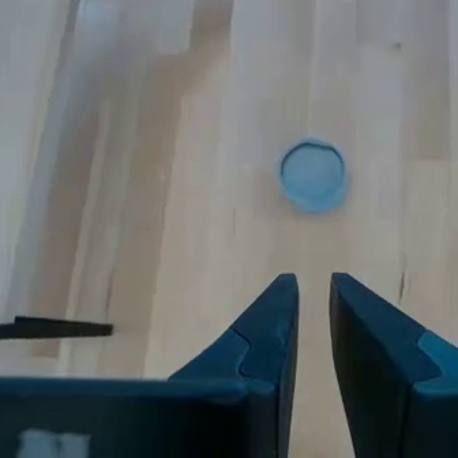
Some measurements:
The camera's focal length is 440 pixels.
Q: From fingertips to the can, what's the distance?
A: 32 cm.
